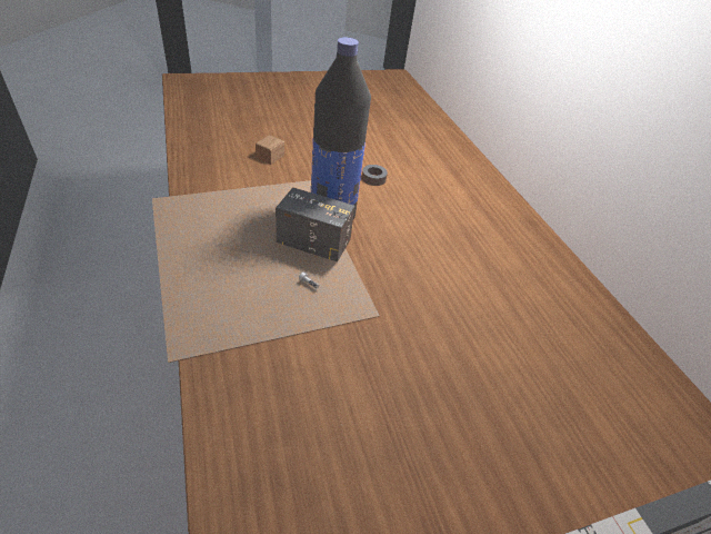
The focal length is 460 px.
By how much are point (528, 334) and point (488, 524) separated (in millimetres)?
300

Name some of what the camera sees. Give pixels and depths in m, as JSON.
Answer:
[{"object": "bottle", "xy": [340, 127], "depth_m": 0.721}, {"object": "box", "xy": [313, 224], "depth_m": 0.753}, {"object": "block", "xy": [269, 149], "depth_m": 0.963}]

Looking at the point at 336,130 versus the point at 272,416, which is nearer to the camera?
the point at 272,416

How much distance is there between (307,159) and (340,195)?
247 mm

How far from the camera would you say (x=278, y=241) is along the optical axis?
807 mm

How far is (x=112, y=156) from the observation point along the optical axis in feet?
7.039

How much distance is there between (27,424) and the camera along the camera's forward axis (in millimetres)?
1228

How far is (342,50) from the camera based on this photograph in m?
0.670

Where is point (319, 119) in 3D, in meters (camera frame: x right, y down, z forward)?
(-0.057, -0.231, 0.729)

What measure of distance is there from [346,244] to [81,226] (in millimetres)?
1431

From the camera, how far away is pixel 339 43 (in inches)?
26.33

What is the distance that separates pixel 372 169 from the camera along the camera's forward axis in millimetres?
992

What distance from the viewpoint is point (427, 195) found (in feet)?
3.172

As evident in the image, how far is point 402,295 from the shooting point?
0.754m

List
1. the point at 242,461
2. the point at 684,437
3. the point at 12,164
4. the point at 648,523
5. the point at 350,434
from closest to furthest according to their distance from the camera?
the point at 648,523, the point at 242,461, the point at 350,434, the point at 684,437, the point at 12,164

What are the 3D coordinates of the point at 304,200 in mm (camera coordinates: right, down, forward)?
(-85, -111, 778)

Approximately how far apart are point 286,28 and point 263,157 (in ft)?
5.682

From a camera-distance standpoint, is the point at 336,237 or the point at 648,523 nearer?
the point at 648,523
